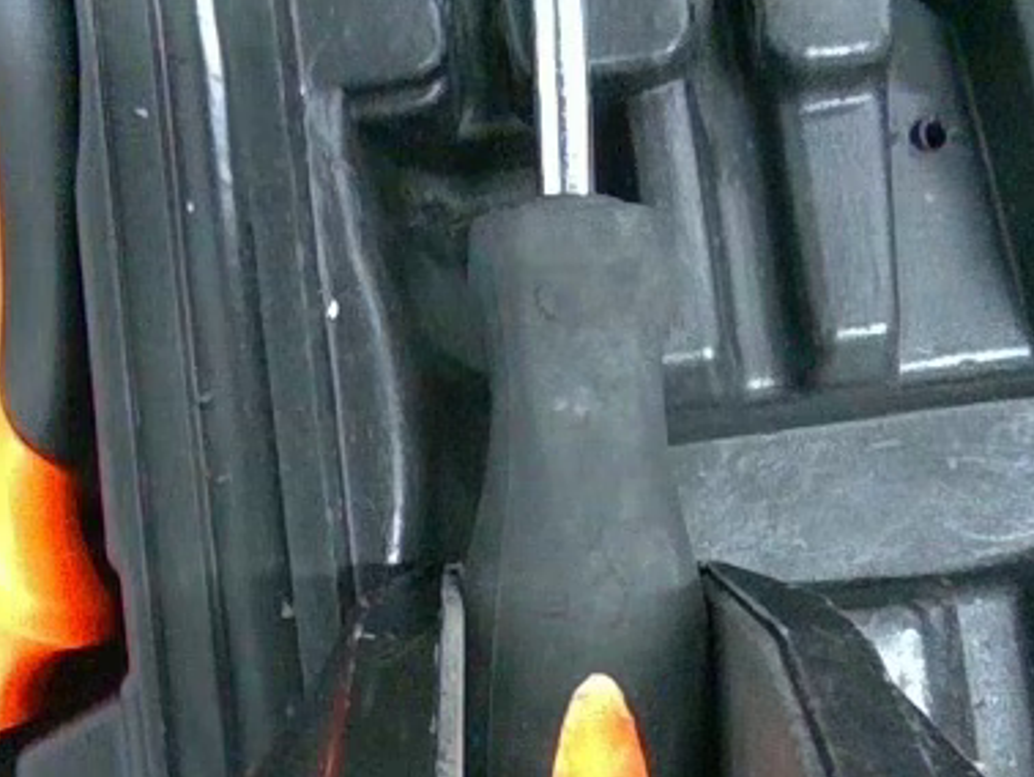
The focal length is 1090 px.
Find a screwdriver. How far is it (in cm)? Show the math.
Pixel: (575, 709)
Edge pixels: (474, 532), (684, 531)
Apparent size = √((684 - 474)² + (532 - 531)²) = 210 px
Actual size ≈ 1.7 cm
Distance = focal length × actual size / apparent size = 1090 × 1.7 / 210 = 8.8 cm
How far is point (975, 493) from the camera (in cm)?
10.6
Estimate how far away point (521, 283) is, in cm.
8.5
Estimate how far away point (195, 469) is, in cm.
9.5
